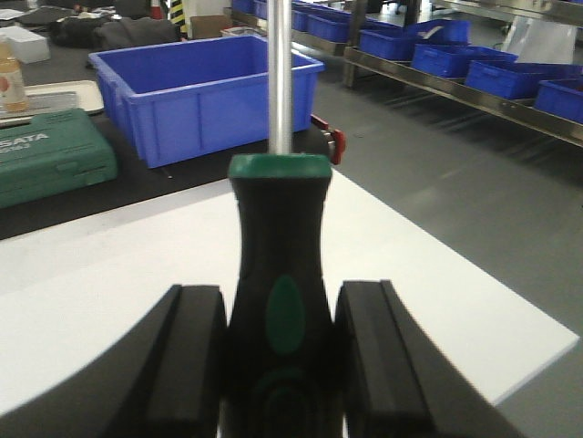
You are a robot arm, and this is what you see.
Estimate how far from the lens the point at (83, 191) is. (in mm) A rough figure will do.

approx. 915 millimeters

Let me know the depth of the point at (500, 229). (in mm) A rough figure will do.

approx. 2134 millimeters

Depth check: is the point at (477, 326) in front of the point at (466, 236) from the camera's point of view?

yes

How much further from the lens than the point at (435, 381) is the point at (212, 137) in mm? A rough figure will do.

approx. 954 millimeters

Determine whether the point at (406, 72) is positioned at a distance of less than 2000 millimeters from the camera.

no

